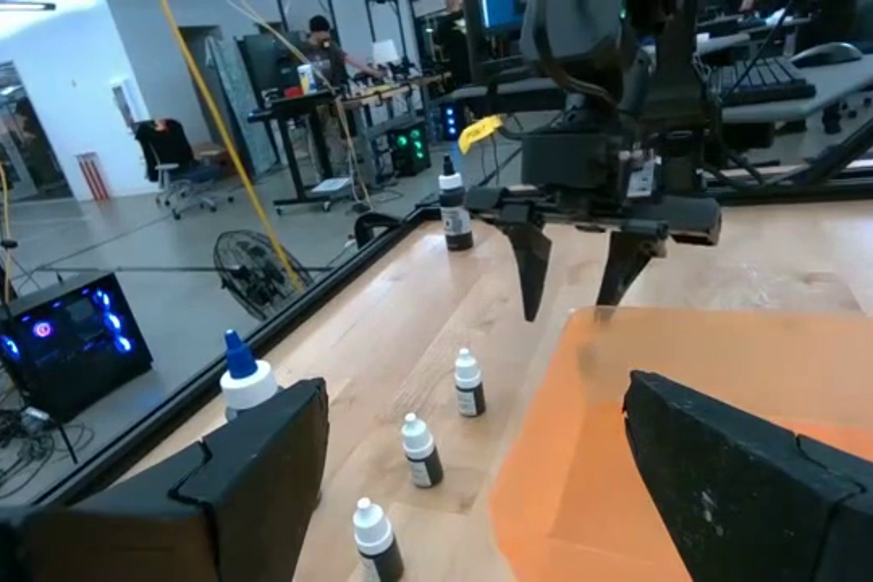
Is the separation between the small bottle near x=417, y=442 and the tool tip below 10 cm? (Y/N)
N
